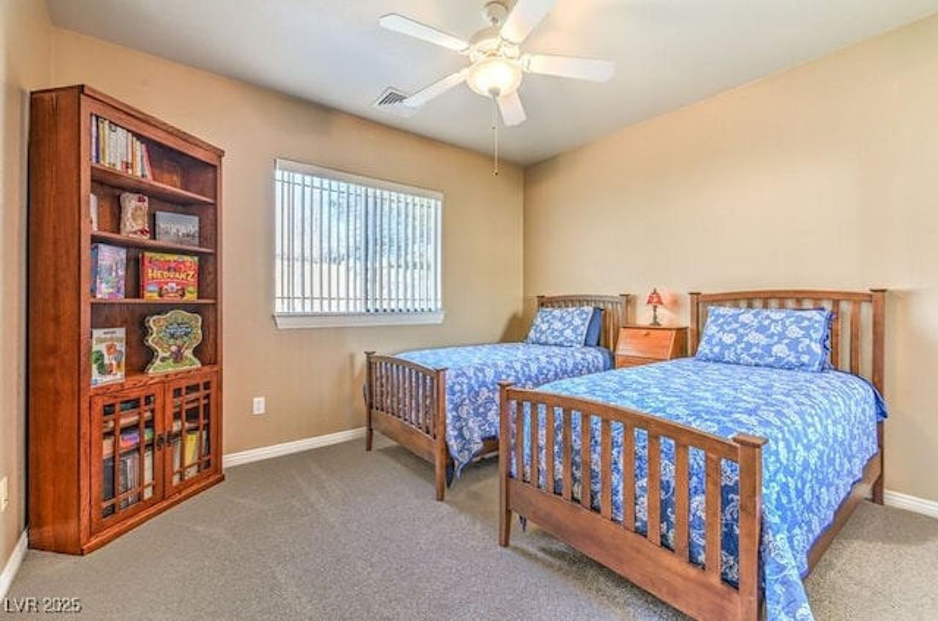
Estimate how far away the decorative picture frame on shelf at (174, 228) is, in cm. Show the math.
Opposite edges: (153, 225), (200, 231)
True size ≈ 28.5 cm
Size in pixels = √((200 - 153)² + (231 - 225)²) = 47 px
Focal length ≈ 440 px
Depth = focal length × true size / size in pixels = 440 × 28.5 / 47 = 266.8 cm
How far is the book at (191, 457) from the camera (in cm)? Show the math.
Opposite edges: (193, 430), (190, 477)
True size ≈ 28.6 cm
Size in pixels = √((193 - 190)² + (477 - 430)²) = 47 px
Depth = focal length × true size / size in pixels = 440 × 28.6 / 47 = 267.7 cm
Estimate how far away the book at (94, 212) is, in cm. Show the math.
Opposite edges: (93, 193), (93, 231)
True size ≈ 19.5 cm
Size in pixels = 231 - 193 = 38 px
Depth = focal length × true size / size in pixels = 440 × 19.5 / 38 = 225.8 cm
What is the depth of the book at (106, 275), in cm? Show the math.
Opposite edges: (108, 244), (108, 299)
True size ≈ 29.0 cm
Size in pixels = 299 - 244 = 55 px
Depth = focal length × true size / size in pixels = 440 × 29.0 / 55 = 232.0 cm
